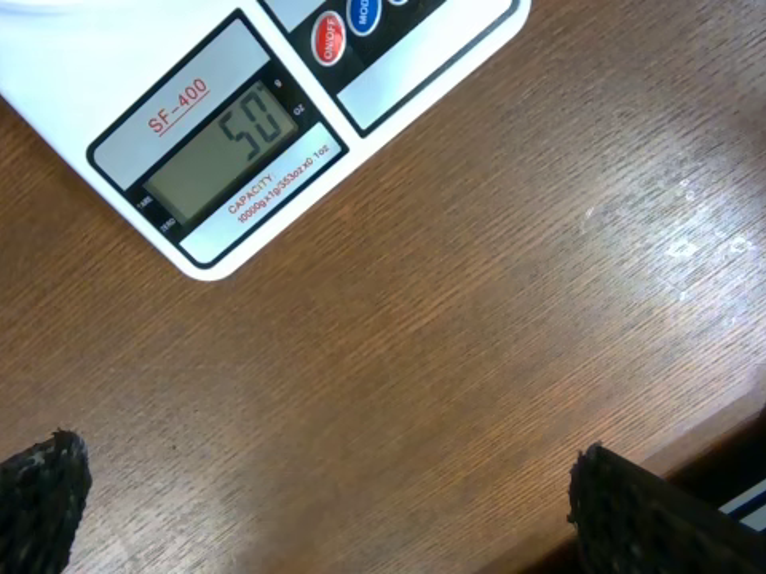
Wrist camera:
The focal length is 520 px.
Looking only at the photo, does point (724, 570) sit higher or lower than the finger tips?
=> Lower
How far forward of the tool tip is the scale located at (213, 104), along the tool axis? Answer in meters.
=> 0.105m
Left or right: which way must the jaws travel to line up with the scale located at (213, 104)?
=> Left
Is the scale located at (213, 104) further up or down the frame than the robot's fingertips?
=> Up
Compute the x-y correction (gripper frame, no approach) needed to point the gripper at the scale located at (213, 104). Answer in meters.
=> Left: 0.040m and up: 0.052m
